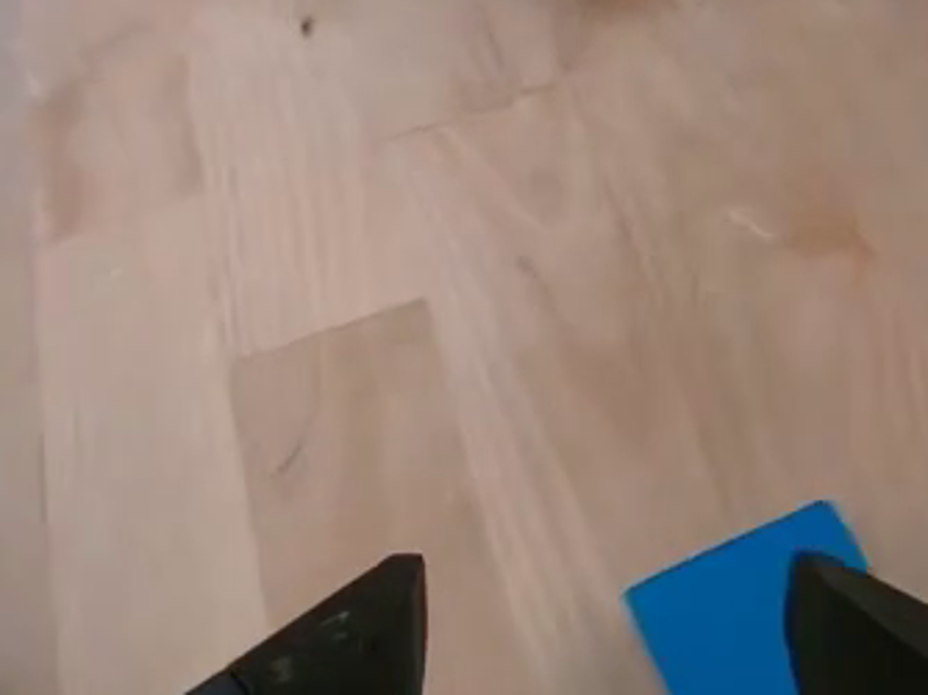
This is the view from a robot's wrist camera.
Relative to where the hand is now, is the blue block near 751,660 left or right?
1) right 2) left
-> 1
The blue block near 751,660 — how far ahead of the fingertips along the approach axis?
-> 2.4 cm
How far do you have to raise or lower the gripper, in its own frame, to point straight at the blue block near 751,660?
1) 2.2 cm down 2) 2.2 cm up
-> 1
